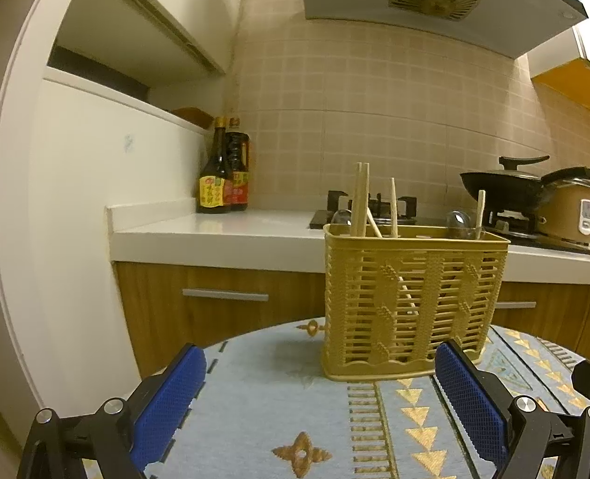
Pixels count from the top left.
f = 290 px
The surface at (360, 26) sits 84.3 centimeters from the camera.
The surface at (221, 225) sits 50.0 centimeters from the camera.
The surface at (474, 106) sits 84.3 centimeters from the camera.
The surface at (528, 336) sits 28.8 centimeters from the camera.
